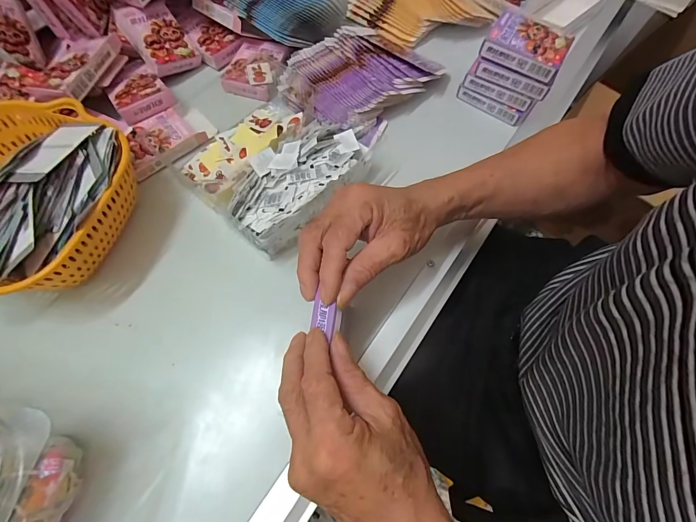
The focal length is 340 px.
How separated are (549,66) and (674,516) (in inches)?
16.40

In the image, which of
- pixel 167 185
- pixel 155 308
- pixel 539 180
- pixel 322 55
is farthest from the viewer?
pixel 322 55

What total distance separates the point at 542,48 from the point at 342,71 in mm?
237

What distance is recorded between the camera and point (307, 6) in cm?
48.3

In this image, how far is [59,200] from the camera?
1.060 ft

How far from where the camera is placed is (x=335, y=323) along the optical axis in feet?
0.847

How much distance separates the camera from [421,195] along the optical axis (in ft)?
0.965

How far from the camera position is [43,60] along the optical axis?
462 millimetres

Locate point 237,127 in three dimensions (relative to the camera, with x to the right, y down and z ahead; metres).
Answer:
(-0.144, -0.174, 0.448)

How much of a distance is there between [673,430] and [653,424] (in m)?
0.013

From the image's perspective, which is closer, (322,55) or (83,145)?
(83,145)

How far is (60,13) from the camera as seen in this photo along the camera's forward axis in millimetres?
431

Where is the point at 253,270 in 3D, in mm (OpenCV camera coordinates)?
(-103, 11, 375)

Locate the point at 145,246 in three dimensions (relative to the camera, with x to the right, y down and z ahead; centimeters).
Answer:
(-22.8, -1.6, 38.8)

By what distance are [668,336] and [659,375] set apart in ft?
0.082

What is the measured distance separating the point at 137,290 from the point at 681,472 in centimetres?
45.5

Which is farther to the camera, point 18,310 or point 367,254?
point 18,310

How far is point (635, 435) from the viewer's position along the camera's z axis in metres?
0.219

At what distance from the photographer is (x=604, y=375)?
250 millimetres

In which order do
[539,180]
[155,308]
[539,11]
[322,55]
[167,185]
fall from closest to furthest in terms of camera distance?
[539,180] < [155,308] < [167,185] < [322,55] < [539,11]

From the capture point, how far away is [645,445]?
0.211m

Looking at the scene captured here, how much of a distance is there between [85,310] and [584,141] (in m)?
0.530

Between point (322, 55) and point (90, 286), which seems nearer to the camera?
point (90, 286)
